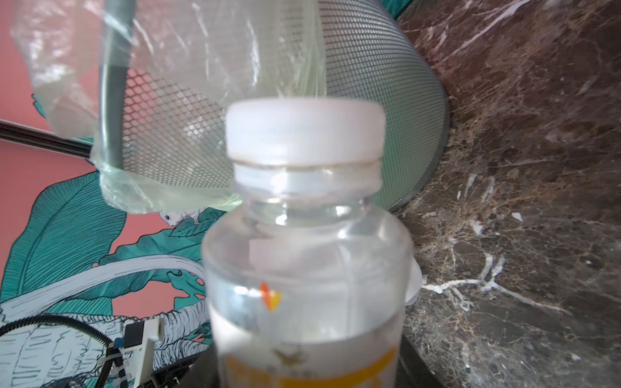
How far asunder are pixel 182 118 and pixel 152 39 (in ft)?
0.11

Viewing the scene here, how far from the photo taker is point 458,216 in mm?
226

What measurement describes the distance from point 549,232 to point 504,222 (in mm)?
28

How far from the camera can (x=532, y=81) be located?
197 mm

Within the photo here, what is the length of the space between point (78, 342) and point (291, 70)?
800 mm

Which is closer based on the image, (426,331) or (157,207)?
(157,207)

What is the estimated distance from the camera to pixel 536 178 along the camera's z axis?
0.602 ft

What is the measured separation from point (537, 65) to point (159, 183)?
1.065 feet

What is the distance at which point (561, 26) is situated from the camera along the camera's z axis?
0.617 feet

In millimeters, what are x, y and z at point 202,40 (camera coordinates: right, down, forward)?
(-44, -62, 90)

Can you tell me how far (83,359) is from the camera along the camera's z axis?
1.741 feet

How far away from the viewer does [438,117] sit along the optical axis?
23.2 cm

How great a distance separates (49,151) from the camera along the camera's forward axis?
0.62m

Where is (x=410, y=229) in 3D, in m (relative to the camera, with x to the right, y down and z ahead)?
(0.125, 0.032, 0.265)

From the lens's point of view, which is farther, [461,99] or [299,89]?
[461,99]

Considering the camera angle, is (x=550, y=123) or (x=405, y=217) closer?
(x=550, y=123)

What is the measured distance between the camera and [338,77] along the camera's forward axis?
148mm
